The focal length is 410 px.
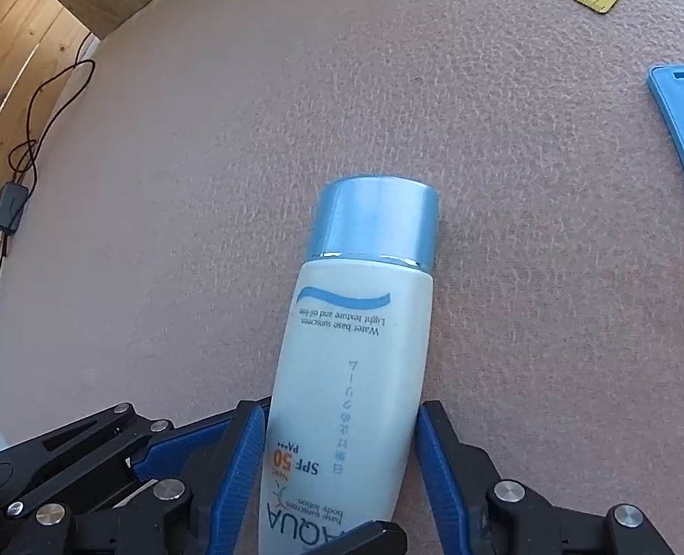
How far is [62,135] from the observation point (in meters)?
0.43

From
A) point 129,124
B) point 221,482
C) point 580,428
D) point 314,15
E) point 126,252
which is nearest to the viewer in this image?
point 221,482

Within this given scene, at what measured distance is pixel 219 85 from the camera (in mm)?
241

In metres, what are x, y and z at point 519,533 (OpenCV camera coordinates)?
(0.033, 0.046, 0.059)

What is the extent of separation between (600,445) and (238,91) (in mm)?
248

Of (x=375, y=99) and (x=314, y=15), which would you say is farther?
(x=314, y=15)

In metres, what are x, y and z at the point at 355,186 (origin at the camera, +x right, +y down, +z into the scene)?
(0.004, -0.028, 0.124)

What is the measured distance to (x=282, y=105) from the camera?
0.20 m

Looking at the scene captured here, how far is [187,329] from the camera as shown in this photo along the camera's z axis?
190mm

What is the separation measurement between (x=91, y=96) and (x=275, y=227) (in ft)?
1.36

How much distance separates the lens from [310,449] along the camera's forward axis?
0.11 metres

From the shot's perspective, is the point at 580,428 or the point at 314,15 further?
the point at 314,15

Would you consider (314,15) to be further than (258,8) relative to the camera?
No

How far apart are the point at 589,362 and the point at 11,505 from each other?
0.18m

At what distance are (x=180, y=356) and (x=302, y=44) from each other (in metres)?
0.18

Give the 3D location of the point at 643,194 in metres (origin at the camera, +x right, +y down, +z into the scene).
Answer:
(0.097, -0.029, 0.106)

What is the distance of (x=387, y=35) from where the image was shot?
179 millimetres

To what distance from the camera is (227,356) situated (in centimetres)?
17.2

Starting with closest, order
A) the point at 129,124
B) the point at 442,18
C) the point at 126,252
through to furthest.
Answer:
the point at 442,18
the point at 126,252
the point at 129,124

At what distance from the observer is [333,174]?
0.17m

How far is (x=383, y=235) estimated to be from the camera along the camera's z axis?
11.7 centimetres

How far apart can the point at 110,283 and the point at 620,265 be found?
275 millimetres

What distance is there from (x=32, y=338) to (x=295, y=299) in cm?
33.5
